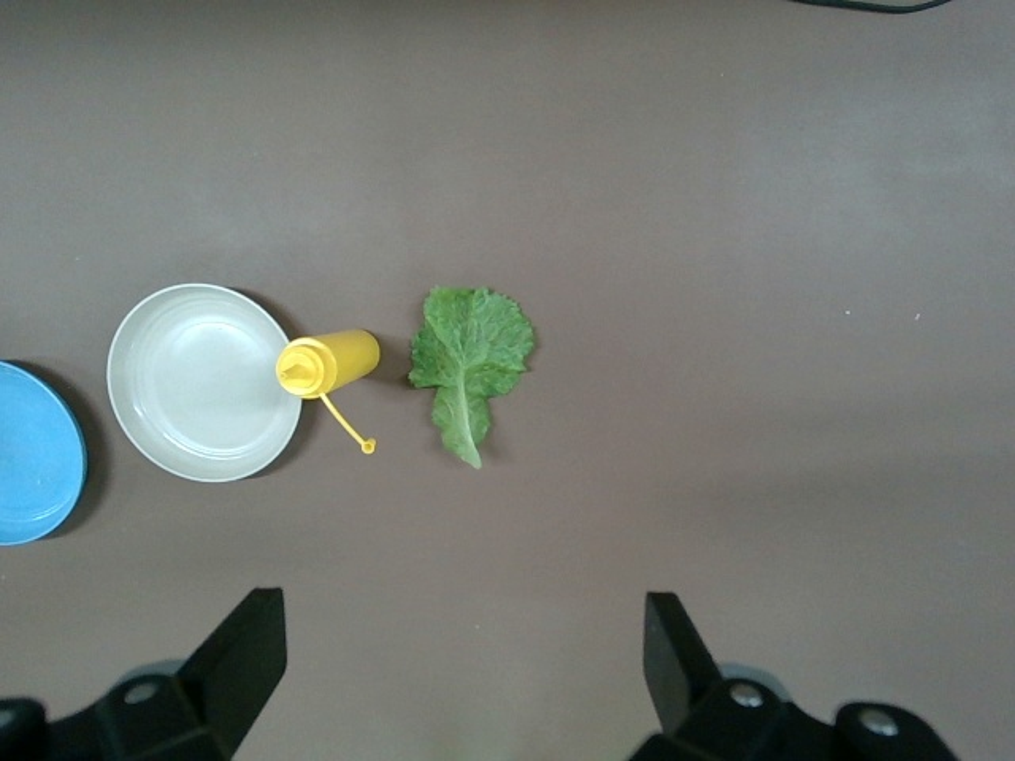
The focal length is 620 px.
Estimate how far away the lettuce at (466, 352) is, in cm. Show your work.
Physical size ≈ 13.9 cm
Endpoints: (433, 423), (495, 293)
Size in the image = √((495 − 433)² + (423 − 293)²) = 144 px
Distance from the camera = focal length × physical size / size in the image = 620 × 13.9 / 144 = 59.8 cm
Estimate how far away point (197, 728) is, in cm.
10.1
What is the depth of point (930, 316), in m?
0.572
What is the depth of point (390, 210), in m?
0.587
